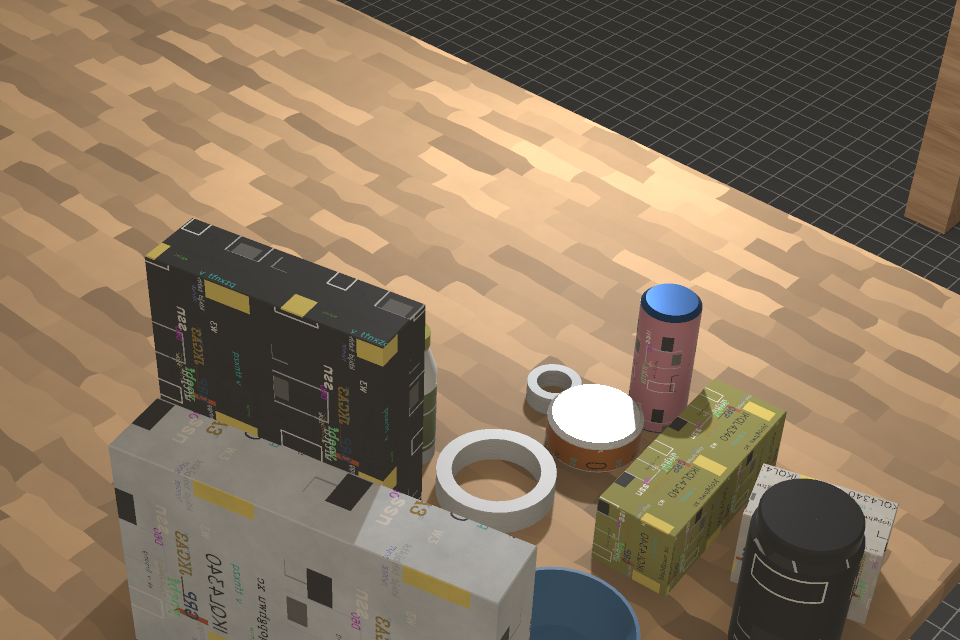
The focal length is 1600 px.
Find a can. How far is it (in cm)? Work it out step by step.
Pixel: (665, 353)
Edge pixels: (634, 353), (693, 362)
Span in pixels = √((693 − 634)² + (362 − 353)²) = 60 px
Physical span ≈ 5.2 cm
Depth = focal length × physical span / span in pixels = 1600 × 5.2 / 60 = 138.7 cm
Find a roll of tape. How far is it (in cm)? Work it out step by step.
Pixel: (500, 450)
Edge pixels: (440, 455), (553, 499)
Span in pixels = √((553 − 440)² + (499 − 455)²) = 121 px
Physical span ≈ 10.5 cm
Depth = focal length × physical span / span in pixels = 1600 × 10.5 / 121 = 138.8 cm
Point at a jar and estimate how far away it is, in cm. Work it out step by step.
Pixel: (799, 564)
Edge pixels: (744, 554), (857, 576)
Span in pixels = √((857 − 744)² + (576 − 554)²) = 115 px
Physical span ≈ 8.1 cm
Depth = focal length × physical span / span in pixels = 1600 × 8.1 / 115 = 112.7 cm
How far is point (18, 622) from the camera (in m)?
1.237
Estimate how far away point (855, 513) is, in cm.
115.6
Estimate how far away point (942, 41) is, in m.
3.309
